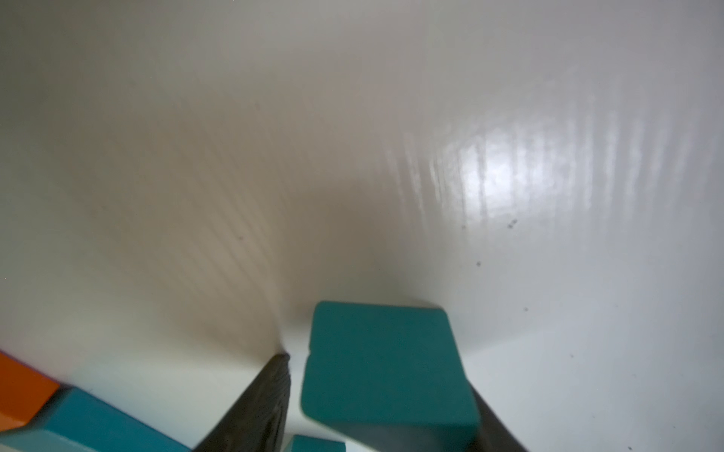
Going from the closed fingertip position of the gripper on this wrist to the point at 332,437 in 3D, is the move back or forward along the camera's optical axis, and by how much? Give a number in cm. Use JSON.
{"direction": "forward", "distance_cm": 3.7}

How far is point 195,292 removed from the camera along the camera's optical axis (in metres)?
0.076

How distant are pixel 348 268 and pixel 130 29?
62 mm

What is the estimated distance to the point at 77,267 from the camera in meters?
0.071

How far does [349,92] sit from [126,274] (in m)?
0.078

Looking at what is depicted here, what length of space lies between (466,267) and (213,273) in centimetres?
7.1

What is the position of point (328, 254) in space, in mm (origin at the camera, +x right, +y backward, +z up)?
(-9, -68, -7)

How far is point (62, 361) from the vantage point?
95 mm

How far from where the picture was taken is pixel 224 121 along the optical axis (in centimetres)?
5.0

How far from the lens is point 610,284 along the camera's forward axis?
0.241 feet

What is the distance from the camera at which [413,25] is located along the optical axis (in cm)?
4.2

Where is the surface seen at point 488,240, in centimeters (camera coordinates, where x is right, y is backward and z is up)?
(3.3, -6.5, -0.4)

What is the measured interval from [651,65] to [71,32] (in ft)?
0.329

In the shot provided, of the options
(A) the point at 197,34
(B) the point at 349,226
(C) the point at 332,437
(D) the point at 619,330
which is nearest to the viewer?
(A) the point at 197,34

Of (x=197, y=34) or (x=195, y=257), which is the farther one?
(x=195, y=257)

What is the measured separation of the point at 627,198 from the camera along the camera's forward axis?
59mm

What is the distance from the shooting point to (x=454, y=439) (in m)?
0.062

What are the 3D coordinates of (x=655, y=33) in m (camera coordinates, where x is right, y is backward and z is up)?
(0.049, -0.042, 0.030)

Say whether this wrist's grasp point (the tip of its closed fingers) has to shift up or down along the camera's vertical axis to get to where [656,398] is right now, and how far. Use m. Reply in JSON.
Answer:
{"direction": "down", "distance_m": 0.021}

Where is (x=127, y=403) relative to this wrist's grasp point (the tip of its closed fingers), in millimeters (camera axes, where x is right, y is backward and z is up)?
(-104, -17, -24)

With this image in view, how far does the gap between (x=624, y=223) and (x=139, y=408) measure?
0.191 m

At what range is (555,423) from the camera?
0.406 ft

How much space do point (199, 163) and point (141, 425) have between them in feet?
0.466

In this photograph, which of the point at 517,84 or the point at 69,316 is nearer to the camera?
the point at 517,84

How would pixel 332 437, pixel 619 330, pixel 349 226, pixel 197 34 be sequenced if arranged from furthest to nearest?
pixel 332 437 → pixel 619 330 → pixel 349 226 → pixel 197 34

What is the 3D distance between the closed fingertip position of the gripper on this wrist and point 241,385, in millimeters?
52

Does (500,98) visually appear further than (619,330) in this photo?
No
